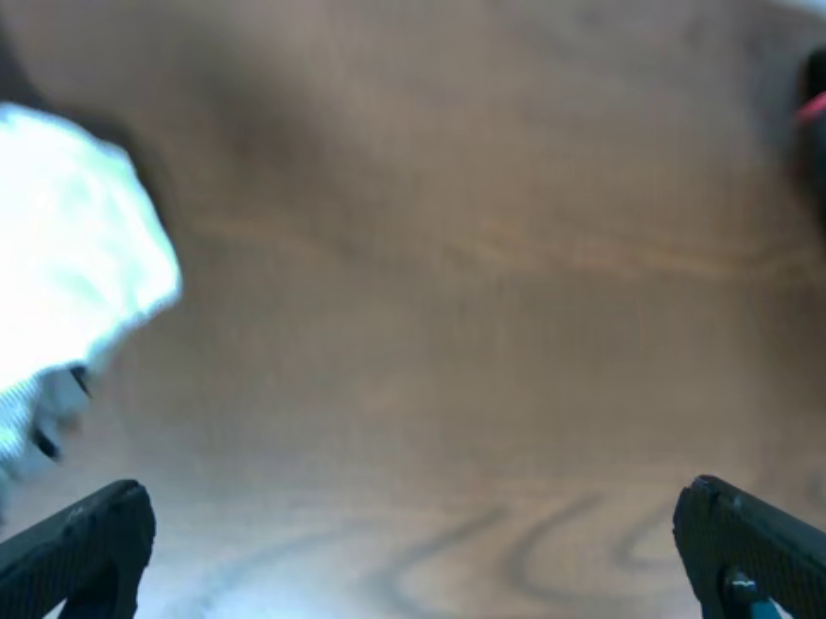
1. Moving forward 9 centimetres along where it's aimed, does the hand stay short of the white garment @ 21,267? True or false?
true
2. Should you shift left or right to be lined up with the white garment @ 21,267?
left
